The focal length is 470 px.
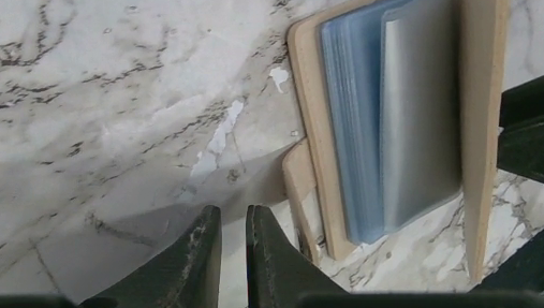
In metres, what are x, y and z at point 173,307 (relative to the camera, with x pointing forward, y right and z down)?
(0.071, -0.015, 0.024)

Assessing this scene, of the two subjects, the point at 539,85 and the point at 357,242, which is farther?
the point at 357,242

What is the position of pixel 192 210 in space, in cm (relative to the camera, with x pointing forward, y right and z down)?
(15.5, -2.7, 1.9)

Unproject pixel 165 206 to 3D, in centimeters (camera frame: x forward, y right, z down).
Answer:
(14.8, -3.4, 1.7)

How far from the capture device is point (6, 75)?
0.11 meters

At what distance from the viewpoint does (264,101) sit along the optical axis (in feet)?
0.53

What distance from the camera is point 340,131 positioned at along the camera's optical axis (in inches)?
7.07

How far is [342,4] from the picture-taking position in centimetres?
17.0

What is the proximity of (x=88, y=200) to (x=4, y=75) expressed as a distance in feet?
0.13

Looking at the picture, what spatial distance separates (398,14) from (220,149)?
7.9 centimetres

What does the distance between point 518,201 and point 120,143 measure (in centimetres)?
27.5

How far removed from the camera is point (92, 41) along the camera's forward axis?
12.2cm

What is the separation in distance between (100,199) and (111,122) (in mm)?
23

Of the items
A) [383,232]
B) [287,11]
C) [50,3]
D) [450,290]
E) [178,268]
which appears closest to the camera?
[178,268]

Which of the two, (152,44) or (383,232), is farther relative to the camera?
(383,232)

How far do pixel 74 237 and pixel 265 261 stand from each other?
0.216 ft

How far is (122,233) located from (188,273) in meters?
0.06

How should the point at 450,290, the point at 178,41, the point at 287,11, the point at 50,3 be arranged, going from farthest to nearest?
the point at 450,290
the point at 287,11
the point at 178,41
the point at 50,3

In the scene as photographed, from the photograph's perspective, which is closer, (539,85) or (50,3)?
(50,3)

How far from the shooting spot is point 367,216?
0.633 ft

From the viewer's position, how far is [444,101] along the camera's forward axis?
0.19 m

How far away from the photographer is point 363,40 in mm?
166

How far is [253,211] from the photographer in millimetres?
140
